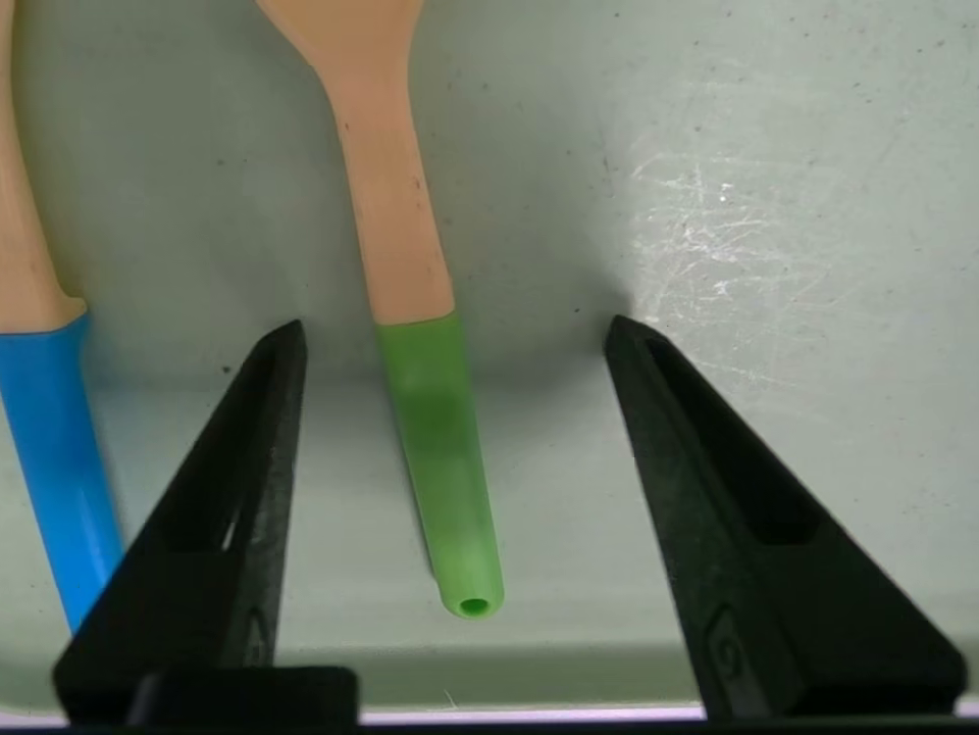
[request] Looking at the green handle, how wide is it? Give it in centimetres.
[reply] 1.4 cm
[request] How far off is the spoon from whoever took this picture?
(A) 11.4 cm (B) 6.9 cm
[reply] (A) 11.4 cm
